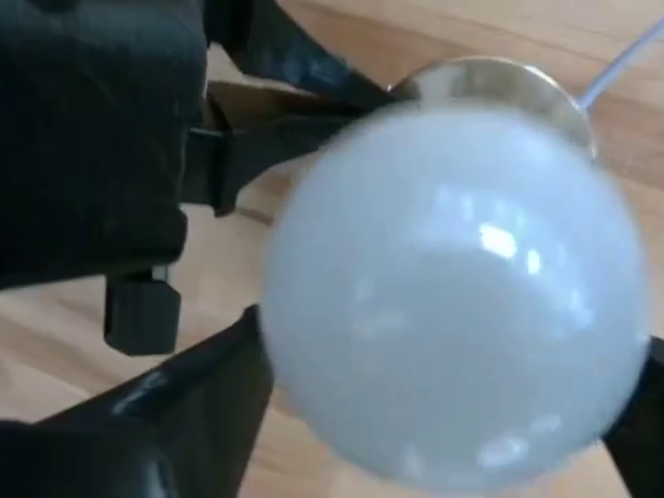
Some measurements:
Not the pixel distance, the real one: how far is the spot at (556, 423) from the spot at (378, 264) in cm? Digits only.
4.1
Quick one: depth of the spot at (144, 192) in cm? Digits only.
7.6
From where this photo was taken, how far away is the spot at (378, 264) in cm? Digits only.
7.3
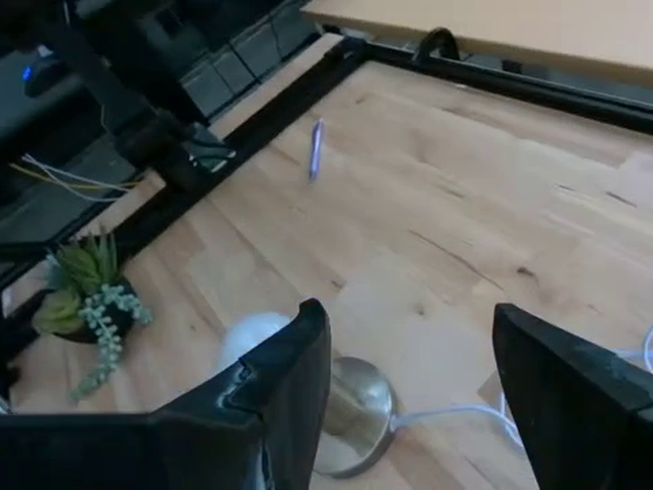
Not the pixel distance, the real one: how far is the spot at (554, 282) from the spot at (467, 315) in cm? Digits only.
8.2
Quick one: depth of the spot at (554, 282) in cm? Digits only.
37.4
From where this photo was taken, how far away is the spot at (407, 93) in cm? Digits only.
65.7
